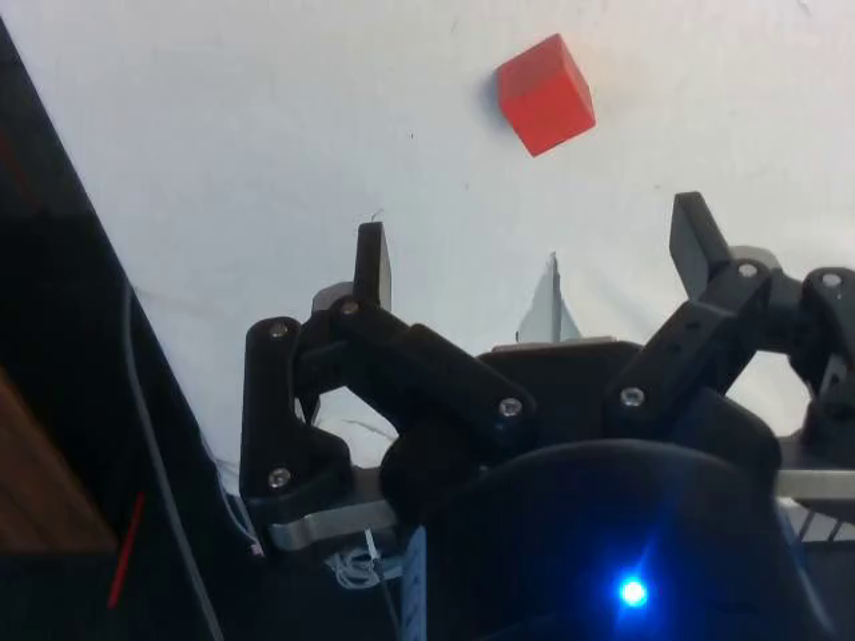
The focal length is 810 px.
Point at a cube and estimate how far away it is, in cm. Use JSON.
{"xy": [547, 94], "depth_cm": 52.0}
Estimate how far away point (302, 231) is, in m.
0.68
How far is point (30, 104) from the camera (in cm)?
132.3
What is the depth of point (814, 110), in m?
0.58
